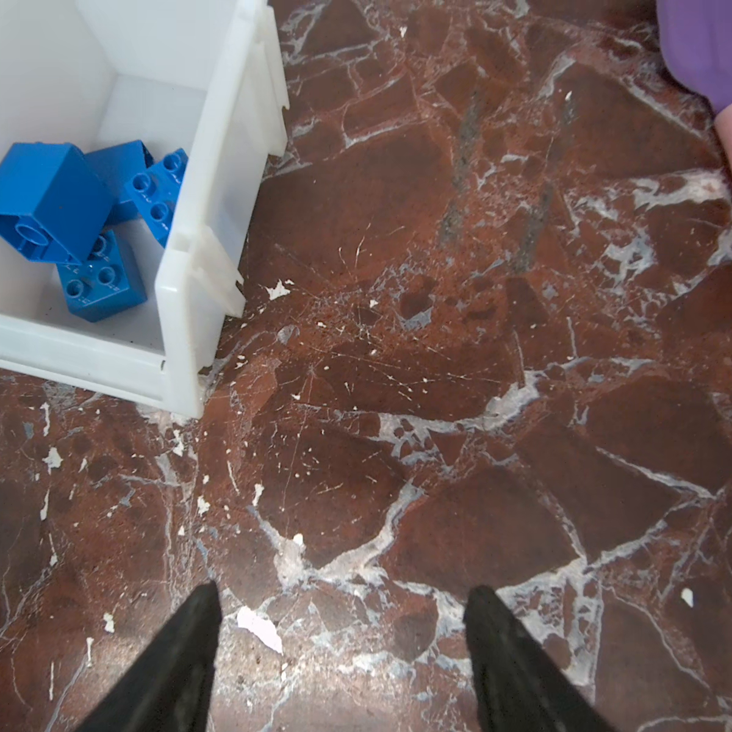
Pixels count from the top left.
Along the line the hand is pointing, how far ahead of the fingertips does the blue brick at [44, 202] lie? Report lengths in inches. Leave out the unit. 4.8
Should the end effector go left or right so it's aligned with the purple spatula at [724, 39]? right
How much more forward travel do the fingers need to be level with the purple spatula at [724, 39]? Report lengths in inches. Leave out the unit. 8.5
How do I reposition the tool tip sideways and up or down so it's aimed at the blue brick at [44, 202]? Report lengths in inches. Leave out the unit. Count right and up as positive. (-5.0, 2.7)
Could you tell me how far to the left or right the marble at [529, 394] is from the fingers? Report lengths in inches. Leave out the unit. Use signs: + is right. 3.8
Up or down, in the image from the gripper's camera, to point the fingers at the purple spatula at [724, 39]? up
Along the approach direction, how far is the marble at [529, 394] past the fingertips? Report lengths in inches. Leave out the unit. 4.8
